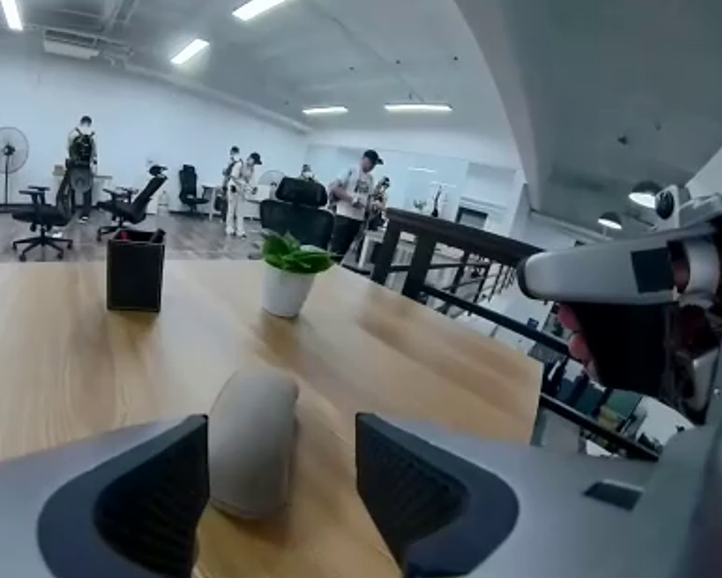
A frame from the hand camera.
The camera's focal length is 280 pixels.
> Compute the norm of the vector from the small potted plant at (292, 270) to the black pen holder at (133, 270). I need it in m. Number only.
0.26
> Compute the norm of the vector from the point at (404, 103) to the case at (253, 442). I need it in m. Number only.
5.32
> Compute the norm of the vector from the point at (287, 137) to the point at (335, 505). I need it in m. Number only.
6.80
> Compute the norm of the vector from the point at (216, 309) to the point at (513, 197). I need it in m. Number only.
5.49
